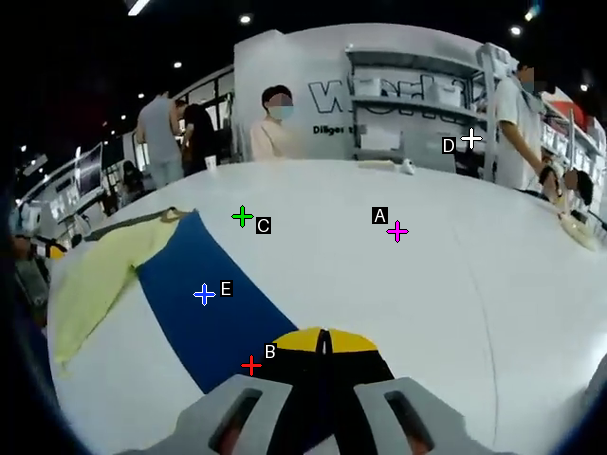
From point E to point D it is 2827 mm.
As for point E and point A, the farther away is point A.
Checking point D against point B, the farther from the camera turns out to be point D.
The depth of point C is 363 mm.
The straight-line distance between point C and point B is 292 mm.
